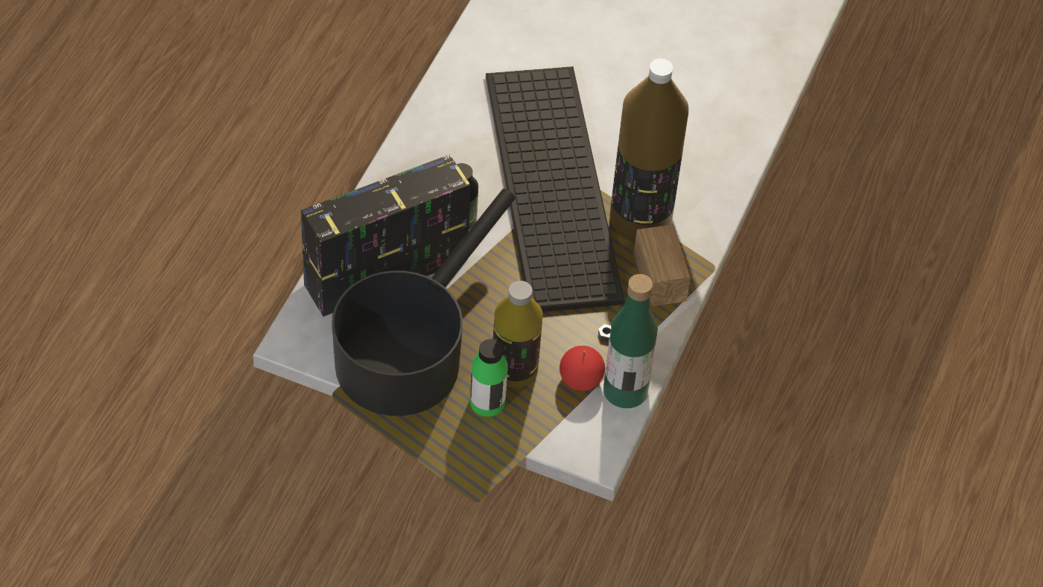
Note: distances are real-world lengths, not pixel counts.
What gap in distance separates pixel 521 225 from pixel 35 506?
3.549ft

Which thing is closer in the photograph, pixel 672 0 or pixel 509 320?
pixel 509 320

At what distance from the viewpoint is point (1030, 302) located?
4207mm

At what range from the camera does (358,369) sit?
3.023 metres

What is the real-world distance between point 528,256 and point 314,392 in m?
0.890

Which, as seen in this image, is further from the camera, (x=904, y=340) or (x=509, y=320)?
(x=904, y=340)

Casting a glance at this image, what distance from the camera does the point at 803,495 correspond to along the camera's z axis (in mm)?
3936

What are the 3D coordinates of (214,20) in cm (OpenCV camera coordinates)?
(-59.0, -52.5, 453.5)

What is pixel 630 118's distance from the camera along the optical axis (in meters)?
3.103

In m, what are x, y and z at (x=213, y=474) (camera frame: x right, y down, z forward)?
(-0.511, 0.300, 3.908)

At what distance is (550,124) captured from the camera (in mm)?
3383

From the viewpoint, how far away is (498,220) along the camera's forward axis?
3156 mm

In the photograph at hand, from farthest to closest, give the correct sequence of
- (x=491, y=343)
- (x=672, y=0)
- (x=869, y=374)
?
(x=869, y=374), (x=672, y=0), (x=491, y=343)

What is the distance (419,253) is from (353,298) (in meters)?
0.124

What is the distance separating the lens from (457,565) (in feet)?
12.543

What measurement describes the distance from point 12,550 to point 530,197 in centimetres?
111.8

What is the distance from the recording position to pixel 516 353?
3.059 m
